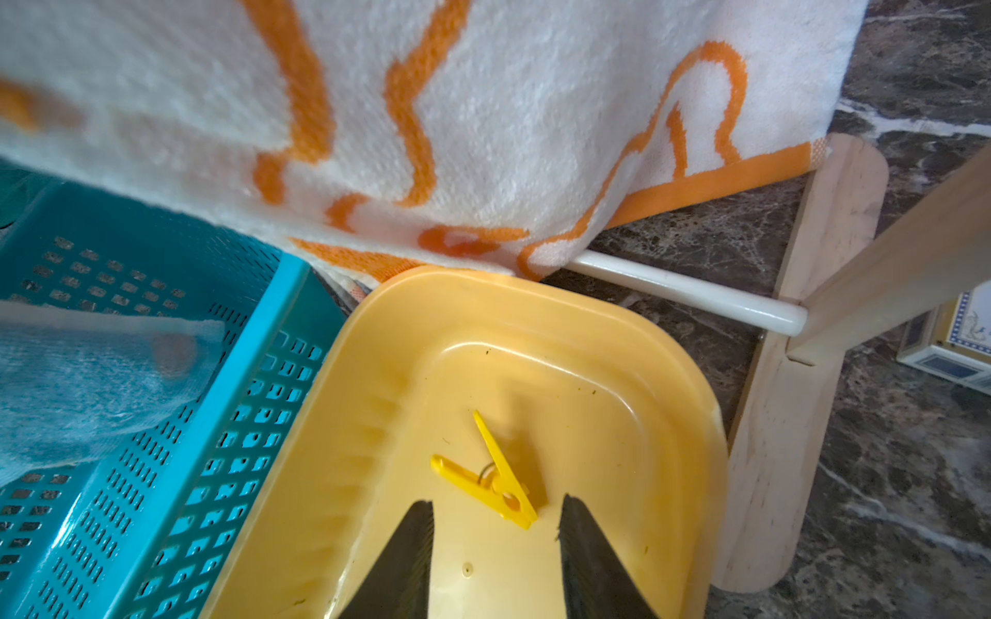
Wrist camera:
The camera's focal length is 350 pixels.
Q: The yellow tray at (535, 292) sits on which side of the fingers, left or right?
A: Right
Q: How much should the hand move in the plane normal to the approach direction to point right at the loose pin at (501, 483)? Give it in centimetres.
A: 0.4 centimetres right, 5.7 centimetres down
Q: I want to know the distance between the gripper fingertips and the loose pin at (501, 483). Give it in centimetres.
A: 8.1 centimetres
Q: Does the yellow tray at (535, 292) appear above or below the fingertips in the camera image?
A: Above
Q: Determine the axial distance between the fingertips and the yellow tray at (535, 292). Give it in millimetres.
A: 75 millimetres
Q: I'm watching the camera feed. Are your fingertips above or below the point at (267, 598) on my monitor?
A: Above
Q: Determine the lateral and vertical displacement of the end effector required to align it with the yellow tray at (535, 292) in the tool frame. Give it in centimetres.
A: 1.8 centimetres right, 3.1 centimetres up
